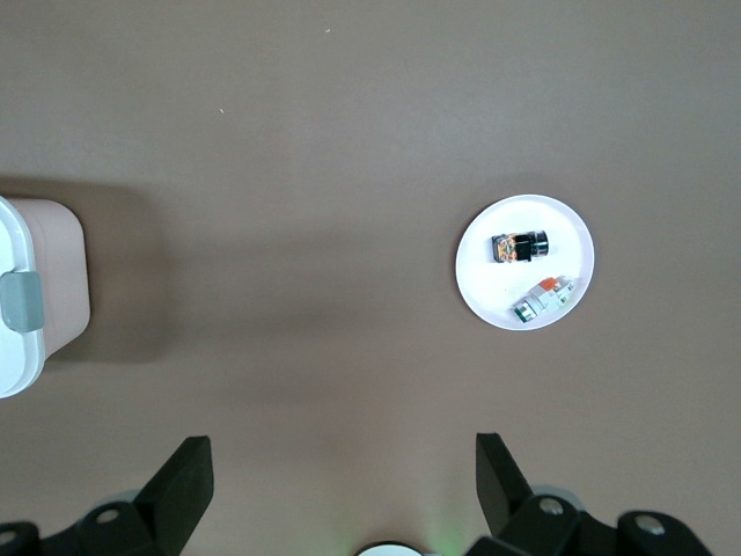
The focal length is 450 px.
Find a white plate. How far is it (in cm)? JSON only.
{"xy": [492, 286], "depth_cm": 61.7}
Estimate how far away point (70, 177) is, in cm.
59.6
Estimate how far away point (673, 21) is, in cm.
54.4
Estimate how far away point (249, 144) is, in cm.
58.4
